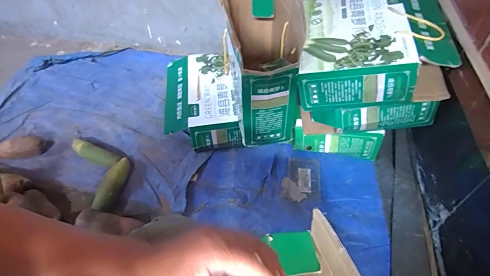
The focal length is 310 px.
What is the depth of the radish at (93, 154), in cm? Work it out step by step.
Edge pixels: (72, 140), (118, 161)
Real size: about 16.3 cm
Apparent size = sqrt((118 - 72)^2 + (161 - 140)^2) = 51 px
Distance from the camera = focal length * real size / apparent size = 310 * 16.3 / 51 = 99.1 cm
